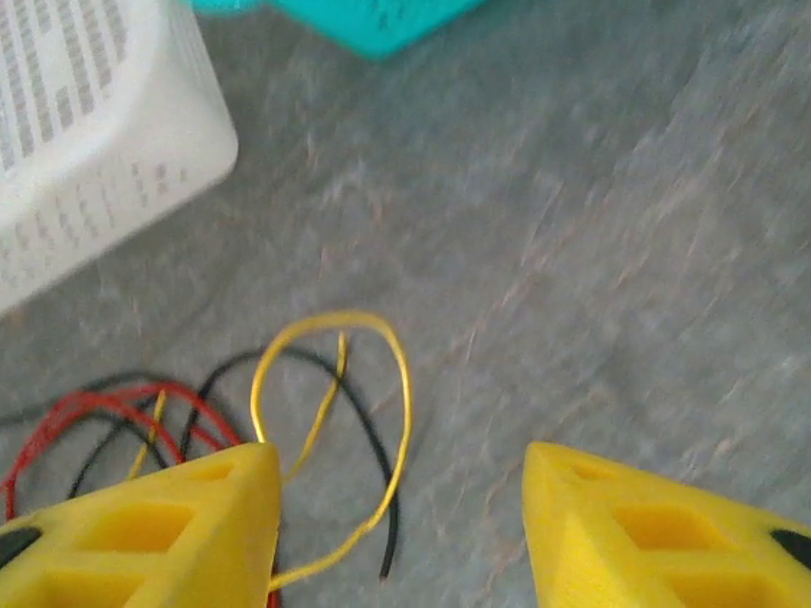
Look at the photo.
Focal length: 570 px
Prompt: Were the photo reflected across its horizontal midline, where would the white basket at pixel 82,121 end up, left or right?
Response: Left.

Prompt: Would the white basket at pixel 82,121 be on the right or left hand side of a person looking over the camera's shoulder?
Response: Left.

